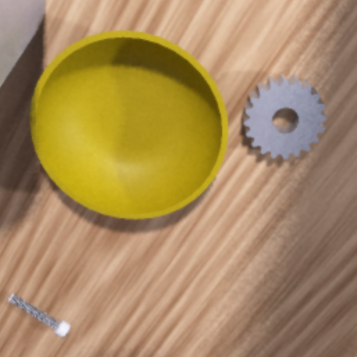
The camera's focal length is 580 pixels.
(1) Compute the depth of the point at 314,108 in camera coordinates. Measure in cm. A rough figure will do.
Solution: Approximately 29 cm.
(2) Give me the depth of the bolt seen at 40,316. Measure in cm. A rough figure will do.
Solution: I'd estimate 36 cm.
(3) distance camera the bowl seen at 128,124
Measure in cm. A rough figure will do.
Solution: 31 cm, roughly.
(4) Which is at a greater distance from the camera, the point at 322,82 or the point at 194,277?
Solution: The point at 194,277 is further away.
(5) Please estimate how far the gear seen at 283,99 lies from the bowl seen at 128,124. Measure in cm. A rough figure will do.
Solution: My estimate is 8 cm.
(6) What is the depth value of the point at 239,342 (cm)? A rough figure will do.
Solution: Roughly 37 cm.
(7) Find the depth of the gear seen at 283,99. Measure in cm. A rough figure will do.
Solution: It's 29 cm away.
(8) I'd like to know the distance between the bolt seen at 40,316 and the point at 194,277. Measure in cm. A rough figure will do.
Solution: Best guess: 10 cm.
